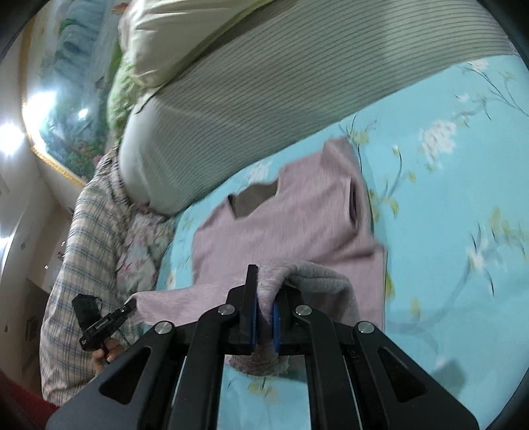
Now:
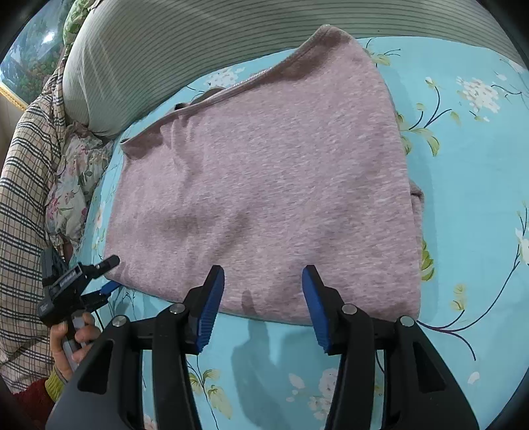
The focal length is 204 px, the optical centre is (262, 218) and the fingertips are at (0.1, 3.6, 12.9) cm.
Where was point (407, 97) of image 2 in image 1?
[377, 173]
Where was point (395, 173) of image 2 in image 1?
[364, 241]
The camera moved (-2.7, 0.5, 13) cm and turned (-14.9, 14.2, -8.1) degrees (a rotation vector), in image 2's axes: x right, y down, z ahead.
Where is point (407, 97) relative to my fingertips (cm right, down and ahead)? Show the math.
Match in image 1: (377, 173)
Lens distortion: too large to triangulate
Depth by eye ≈ 13.2 cm
Right of the camera ≈ 13.9 cm
Down from the camera ≈ -11.6 cm
Offset = (right, down, depth) − fingertips = (13.9, -11.6, 13.2) − (0.1, 3.6, 12.9) = (13.8, -15.2, 0.3) cm
Between the fingers? no
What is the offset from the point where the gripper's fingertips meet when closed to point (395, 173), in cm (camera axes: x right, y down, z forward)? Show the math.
Match in image 1: (364, 241)
Lens distortion: too large to triangulate
Depth by eye ≈ 11.0 cm
Right of the camera ≈ 8.7 cm
Down from the camera ≈ -2.9 cm
Offset = (right, down, depth) − fingertips = (8.7, -2.9, 11.0) − (0.1, 3.6, 12.9) = (8.6, -6.5, -1.9) cm
Between the fingers? no
